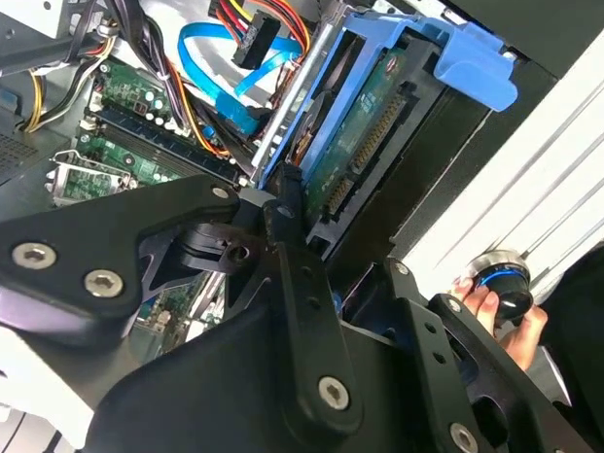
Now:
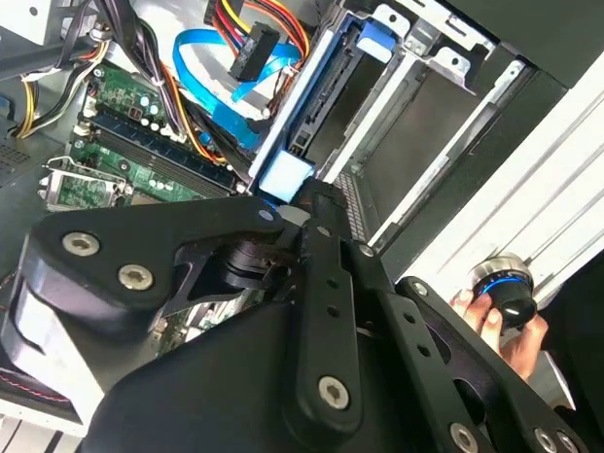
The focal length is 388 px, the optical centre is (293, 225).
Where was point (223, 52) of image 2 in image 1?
[226, 46]
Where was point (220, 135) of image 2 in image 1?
[223, 129]
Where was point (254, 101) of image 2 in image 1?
[256, 96]
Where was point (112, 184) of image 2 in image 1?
[117, 178]
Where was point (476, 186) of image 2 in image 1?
[471, 174]
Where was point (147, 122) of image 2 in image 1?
[152, 117]
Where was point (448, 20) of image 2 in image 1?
[443, 13]
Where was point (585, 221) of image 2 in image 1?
[580, 214]
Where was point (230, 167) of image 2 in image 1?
[232, 160]
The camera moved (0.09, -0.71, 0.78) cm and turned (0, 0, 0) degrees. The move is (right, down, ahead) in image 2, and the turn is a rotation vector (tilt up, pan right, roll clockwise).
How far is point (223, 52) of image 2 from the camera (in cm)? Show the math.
In image 1: (226, 46)
Lens distortion: small
With the camera's turn undone = (226, 46) rotated by (0, 0, 0) degrees = (226, 46)
Shift in y = 46 - 52 = -6 px, too small to triangulate
Depth by eye ≈ 32.9 cm
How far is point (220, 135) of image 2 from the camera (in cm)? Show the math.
In image 1: (223, 129)
Lens distortion: small
With the camera's turn undone = (223, 129) rotated by (0, 0, 0) degrees = (223, 129)
Shift in y = 129 - 135 = -6 px, too small to triangulate
Depth by eye ≈ 29.2 cm
